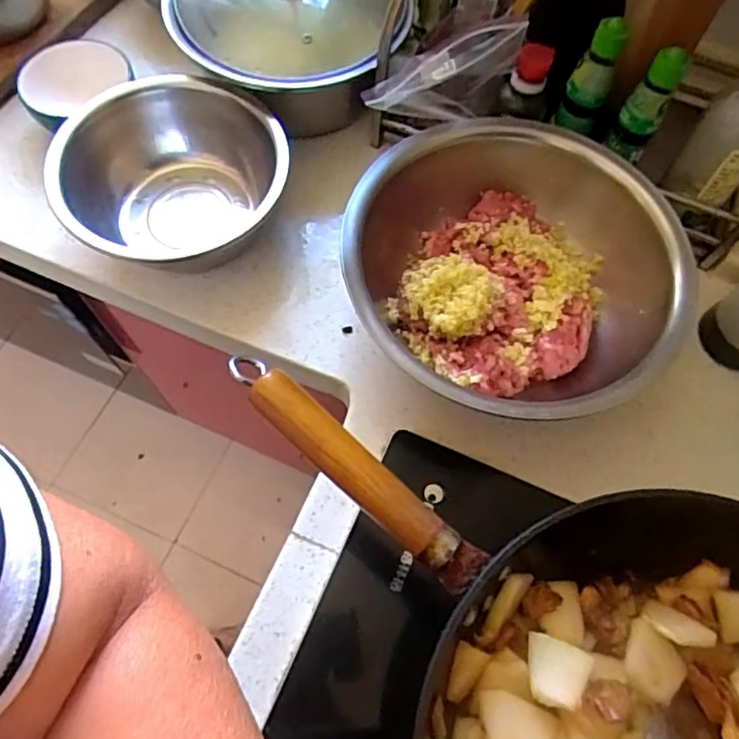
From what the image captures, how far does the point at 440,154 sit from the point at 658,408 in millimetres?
321

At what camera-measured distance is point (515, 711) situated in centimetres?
35.5

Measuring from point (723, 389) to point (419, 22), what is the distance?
1.866 feet

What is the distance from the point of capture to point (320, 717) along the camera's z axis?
0.567 meters

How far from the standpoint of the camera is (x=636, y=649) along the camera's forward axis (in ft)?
1.192

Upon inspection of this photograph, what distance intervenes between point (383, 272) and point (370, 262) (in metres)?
0.019

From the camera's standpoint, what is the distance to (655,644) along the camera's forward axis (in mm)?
365

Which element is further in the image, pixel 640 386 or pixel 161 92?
pixel 161 92

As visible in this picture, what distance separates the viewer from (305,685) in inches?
22.67

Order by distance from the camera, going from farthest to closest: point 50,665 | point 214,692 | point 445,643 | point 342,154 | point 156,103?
point 342,154
point 156,103
point 445,643
point 214,692
point 50,665

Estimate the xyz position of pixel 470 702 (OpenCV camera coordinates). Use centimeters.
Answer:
(6.4, 21.0, 37.2)

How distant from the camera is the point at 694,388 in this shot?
0.564 m

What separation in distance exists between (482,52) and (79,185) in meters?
0.416

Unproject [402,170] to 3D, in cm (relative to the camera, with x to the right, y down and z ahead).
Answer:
(3.2, -19.6, 57.5)

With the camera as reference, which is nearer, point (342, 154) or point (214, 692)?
point (214, 692)

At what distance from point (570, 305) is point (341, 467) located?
297 millimetres

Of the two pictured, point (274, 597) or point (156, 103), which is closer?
point (274, 597)

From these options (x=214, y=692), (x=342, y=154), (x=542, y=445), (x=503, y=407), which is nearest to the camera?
(x=214, y=692)

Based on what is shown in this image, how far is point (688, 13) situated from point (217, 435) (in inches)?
41.47

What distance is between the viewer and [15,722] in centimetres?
18.1

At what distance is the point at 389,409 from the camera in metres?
0.552

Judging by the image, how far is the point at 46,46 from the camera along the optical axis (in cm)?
63.7

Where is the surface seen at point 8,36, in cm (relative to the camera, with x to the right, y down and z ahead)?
(-39.1, -36.1, 63.8)
